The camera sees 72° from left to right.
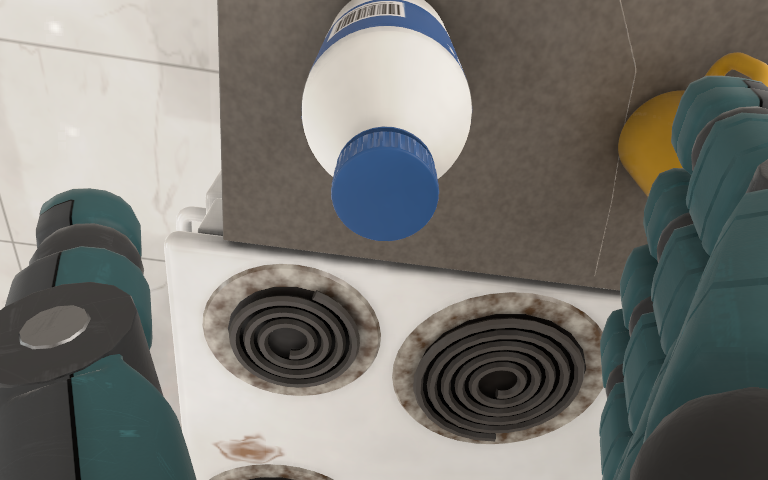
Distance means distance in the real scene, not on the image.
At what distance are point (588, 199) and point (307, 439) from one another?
429 millimetres

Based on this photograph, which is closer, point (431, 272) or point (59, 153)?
point (431, 272)

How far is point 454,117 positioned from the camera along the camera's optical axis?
0.823 ft

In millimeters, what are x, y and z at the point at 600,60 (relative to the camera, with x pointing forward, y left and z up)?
(390, -161, 133)

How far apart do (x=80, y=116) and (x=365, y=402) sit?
47.26 inches

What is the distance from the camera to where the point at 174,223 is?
154.6cm

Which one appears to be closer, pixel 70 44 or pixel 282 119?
pixel 282 119

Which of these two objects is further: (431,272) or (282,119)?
(431,272)

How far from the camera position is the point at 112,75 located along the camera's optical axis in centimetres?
130.8

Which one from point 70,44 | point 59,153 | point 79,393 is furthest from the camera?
point 59,153

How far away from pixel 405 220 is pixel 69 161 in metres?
1.522

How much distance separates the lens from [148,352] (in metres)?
0.121

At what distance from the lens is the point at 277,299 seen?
503 mm

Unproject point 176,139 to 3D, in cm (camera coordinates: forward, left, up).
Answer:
(140.0, 55.4, 26.8)

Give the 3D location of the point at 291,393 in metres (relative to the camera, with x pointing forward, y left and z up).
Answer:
(0.588, 0.104, -0.172)

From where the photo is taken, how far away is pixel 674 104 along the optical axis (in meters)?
0.379

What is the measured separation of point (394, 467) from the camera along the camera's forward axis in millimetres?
668

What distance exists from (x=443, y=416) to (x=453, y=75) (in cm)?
45.8

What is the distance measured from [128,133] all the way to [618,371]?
1471mm

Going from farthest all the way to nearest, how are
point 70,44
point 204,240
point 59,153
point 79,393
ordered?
point 59,153
point 70,44
point 204,240
point 79,393

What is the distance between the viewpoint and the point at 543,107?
410 millimetres

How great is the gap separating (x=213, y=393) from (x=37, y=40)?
1.135 meters

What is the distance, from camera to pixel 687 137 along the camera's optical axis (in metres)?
0.138
